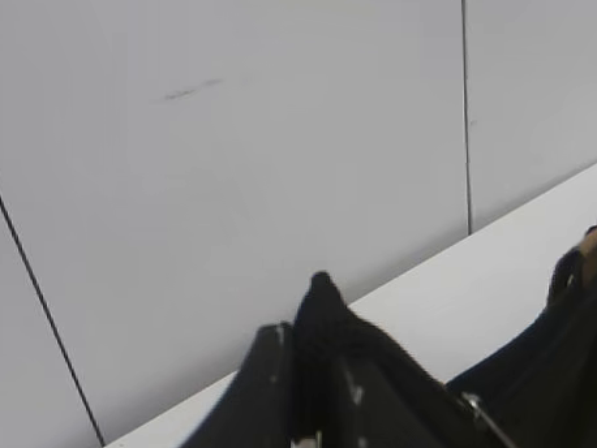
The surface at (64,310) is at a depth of 0.470 meters.
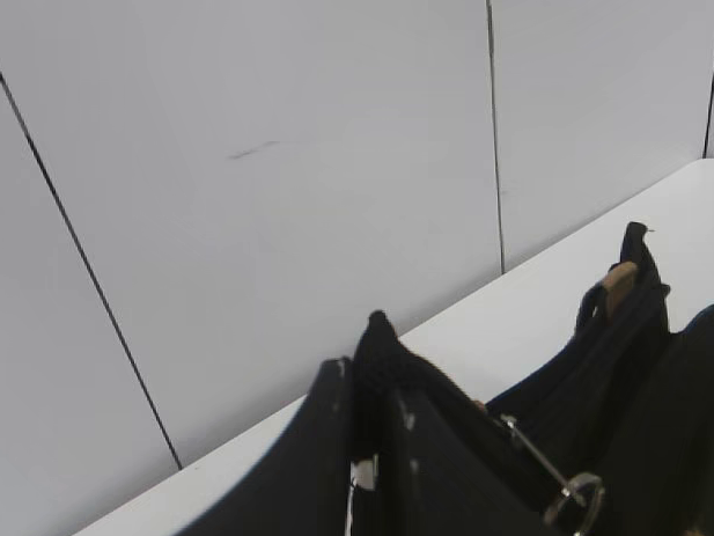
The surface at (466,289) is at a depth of 0.674 meters.
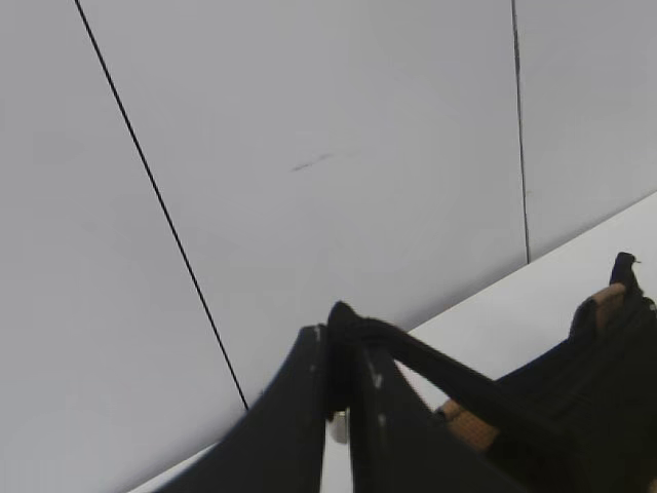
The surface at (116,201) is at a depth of 0.428 meters.
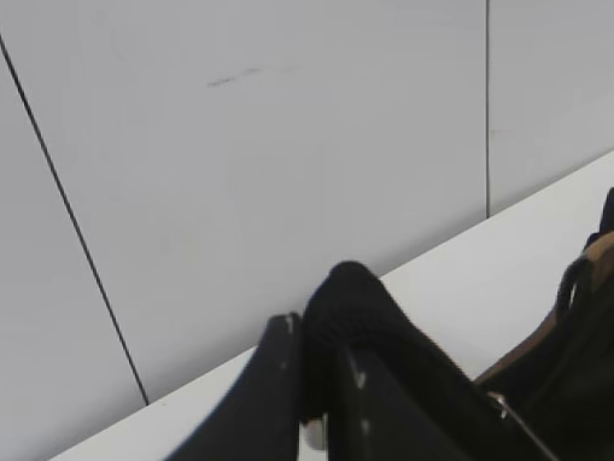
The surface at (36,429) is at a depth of 0.495 meters.
